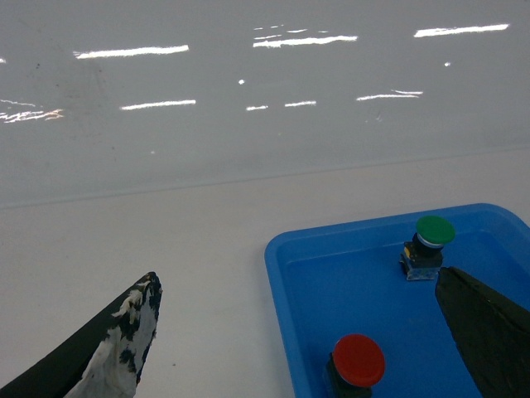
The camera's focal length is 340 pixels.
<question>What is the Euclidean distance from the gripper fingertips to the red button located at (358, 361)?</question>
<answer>18.2cm</answer>
